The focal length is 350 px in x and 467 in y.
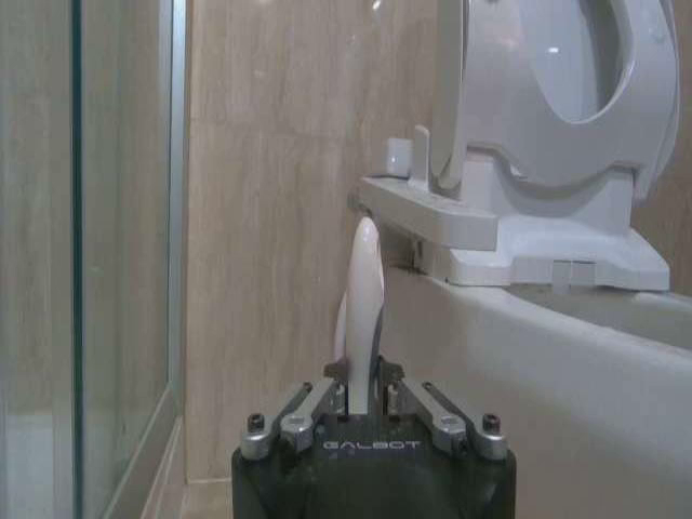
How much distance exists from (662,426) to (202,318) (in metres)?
0.74

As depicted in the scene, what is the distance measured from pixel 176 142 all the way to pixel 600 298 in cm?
80.1

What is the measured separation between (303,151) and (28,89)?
54.5 centimetres

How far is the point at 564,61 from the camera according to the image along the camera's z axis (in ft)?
1.98

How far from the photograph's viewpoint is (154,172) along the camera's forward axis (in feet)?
2.09

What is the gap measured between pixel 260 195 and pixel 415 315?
1.446ft

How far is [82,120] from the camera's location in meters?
0.32

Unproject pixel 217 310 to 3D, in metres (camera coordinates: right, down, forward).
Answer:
(-0.286, 0.085, 0.769)

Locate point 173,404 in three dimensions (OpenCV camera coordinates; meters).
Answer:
(-0.363, 0.227, 0.726)

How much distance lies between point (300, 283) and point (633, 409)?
63.8 cm

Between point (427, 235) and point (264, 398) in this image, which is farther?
point (264, 398)

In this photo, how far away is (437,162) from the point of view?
1.751 feet

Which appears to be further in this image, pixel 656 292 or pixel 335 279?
pixel 335 279

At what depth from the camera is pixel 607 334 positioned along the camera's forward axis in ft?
1.00

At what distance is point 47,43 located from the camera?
29.6 centimetres

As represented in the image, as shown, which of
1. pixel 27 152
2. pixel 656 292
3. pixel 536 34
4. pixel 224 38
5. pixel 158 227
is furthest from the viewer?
pixel 224 38

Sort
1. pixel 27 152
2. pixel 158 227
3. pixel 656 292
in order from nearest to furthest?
1. pixel 27 152
2. pixel 656 292
3. pixel 158 227

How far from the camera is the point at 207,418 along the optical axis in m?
0.77

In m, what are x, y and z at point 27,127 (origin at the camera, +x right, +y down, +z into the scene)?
(-0.251, -0.077, 0.276)

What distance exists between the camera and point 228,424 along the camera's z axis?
0.78 metres

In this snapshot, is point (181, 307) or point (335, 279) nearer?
point (181, 307)

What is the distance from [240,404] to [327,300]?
26.2cm

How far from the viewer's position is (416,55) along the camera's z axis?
33.25 inches
